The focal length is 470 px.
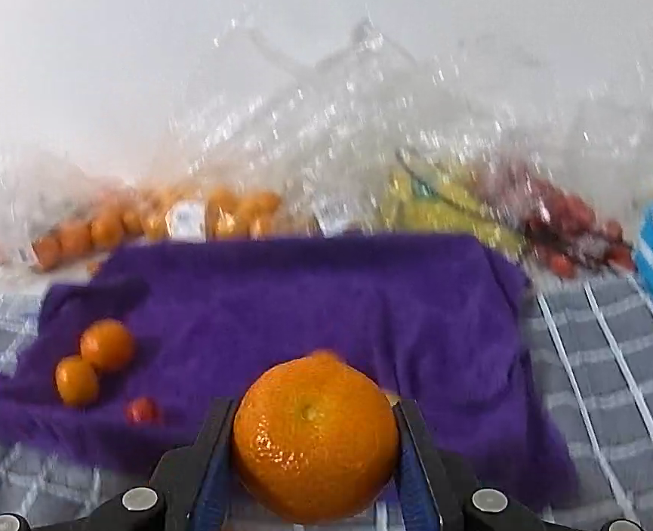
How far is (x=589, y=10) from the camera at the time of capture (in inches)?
15.32

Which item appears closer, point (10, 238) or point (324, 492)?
point (324, 492)

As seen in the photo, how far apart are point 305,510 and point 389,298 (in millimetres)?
269

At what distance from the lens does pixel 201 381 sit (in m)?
0.300

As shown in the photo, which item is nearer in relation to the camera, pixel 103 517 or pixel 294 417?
pixel 103 517

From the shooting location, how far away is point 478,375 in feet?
0.804

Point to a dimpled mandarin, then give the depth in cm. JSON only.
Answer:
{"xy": [315, 436], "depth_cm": 9.5}

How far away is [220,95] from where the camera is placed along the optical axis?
435mm

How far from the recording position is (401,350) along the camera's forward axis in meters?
0.297

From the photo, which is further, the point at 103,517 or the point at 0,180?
the point at 0,180

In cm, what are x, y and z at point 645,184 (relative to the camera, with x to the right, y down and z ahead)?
(36.0, -9.6, 43.1)

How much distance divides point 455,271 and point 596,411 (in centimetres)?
14.8

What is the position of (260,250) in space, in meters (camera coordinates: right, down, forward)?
(-0.056, -0.013, 0.393)

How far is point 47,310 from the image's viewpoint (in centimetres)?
33.6

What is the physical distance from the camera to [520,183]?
1.192 ft

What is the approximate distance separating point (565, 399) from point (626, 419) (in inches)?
1.65

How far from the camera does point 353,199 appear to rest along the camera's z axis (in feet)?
1.376

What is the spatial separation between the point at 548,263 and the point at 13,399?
1.387ft
